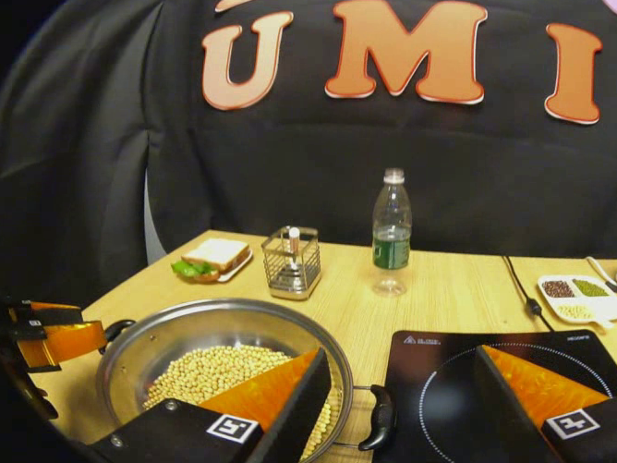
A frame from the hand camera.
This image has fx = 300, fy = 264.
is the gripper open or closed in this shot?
The gripper is open, with its two fingers spread apart.
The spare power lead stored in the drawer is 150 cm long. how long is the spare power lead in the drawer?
150 cm
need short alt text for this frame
Gripper over a table with cooking items
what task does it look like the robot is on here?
Some kind of cooking task
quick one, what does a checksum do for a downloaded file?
It lets you check that the file wasn't corrupted or changed.
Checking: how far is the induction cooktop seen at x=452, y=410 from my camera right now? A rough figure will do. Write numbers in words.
twenty centimetres
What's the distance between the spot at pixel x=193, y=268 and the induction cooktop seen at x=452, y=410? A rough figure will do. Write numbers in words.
fifty centimetres
